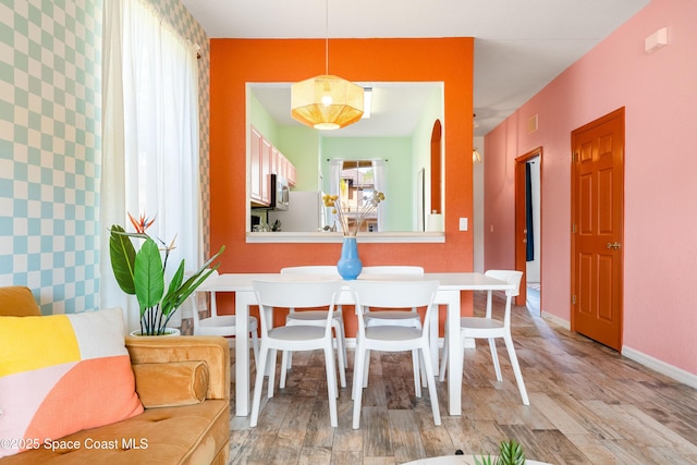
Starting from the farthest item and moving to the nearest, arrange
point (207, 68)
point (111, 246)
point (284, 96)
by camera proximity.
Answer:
1. point (284, 96)
2. point (207, 68)
3. point (111, 246)

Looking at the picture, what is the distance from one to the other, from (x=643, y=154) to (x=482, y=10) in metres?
1.69

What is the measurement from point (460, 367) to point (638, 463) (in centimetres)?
86

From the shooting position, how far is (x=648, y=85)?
326 centimetres

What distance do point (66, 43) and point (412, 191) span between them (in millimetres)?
6838

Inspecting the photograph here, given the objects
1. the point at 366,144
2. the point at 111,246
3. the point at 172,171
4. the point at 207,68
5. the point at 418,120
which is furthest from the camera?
the point at 366,144

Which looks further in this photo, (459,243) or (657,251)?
(459,243)

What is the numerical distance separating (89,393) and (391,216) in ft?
24.0

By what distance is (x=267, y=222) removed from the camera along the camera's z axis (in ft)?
19.5

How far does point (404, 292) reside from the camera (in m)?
2.18

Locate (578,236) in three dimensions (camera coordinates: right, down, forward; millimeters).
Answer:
(2338, 44, 4305)

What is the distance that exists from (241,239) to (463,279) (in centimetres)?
210

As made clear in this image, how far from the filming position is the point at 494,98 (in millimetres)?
5492

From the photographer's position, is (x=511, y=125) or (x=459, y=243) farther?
(x=511, y=125)

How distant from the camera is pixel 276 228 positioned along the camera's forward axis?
5.69 metres

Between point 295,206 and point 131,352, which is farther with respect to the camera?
point 295,206

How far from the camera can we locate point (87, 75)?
215 centimetres

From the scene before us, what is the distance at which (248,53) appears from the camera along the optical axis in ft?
12.7

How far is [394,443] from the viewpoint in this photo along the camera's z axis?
2035 mm

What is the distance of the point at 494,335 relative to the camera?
98.7 inches

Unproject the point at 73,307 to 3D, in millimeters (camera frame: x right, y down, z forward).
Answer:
(-1346, 368, 2076)

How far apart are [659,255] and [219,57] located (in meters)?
3.98

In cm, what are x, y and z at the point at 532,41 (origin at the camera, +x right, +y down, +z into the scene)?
(169, -175, 390)
